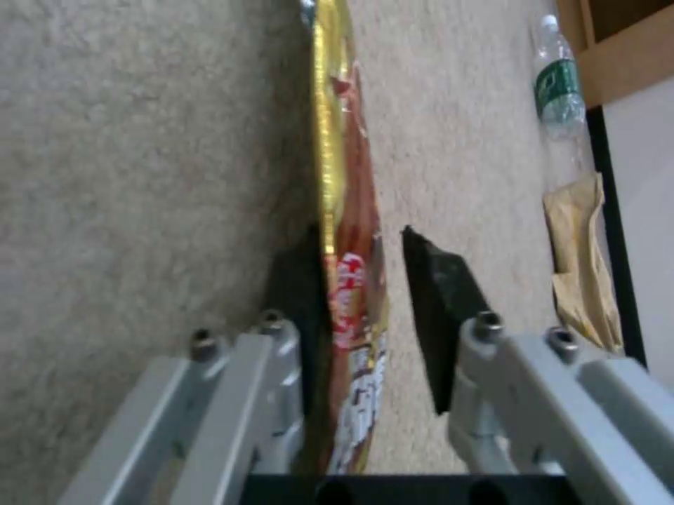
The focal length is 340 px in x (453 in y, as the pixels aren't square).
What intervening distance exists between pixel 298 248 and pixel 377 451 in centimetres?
9.5

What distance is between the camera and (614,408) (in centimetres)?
6.5

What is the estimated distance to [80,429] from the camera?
83 millimetres

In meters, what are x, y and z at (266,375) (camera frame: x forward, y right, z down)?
(0.069, -0.014, 0.018)

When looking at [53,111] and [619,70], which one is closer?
[53,111]

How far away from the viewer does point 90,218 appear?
0.090 meters

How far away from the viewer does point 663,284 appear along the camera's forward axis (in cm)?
102.4

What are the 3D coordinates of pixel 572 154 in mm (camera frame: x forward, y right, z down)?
(790, 548, -175)

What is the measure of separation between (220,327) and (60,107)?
62 millimetres

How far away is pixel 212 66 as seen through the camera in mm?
122

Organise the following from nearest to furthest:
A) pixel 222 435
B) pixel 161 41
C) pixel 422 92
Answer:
pixel 222 435, pixel 161 41, pixel 422 92

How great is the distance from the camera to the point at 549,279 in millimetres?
466

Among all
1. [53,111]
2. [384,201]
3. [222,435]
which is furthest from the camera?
[384,201]

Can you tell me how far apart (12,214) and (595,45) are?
3.981 feet

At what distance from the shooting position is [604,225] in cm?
110.7

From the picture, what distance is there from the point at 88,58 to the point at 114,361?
0.207 ft

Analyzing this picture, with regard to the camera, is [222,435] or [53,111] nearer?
[222,435]

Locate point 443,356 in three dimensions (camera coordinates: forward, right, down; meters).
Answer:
(0.089, 0.028, 0.020)

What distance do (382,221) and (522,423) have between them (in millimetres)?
130

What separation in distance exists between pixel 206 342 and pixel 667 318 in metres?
1.387

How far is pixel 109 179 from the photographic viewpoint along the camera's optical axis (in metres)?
0.094

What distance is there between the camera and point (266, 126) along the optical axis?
138 mm

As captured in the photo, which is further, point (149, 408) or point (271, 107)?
point (271, 107)
